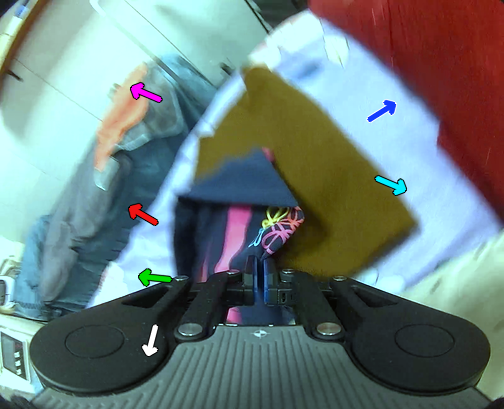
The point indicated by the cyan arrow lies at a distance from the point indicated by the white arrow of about 188 mm.
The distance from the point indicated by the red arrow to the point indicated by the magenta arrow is 362 mm.
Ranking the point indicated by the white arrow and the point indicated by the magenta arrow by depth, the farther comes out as the point indicated by the magenta arrow.
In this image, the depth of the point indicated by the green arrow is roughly 356 mm.
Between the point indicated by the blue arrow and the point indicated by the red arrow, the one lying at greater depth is the point indicated by the red arrow.
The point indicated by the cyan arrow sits 159 mm from the camera.
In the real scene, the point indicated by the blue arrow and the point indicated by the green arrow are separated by 430 mm, point to point.
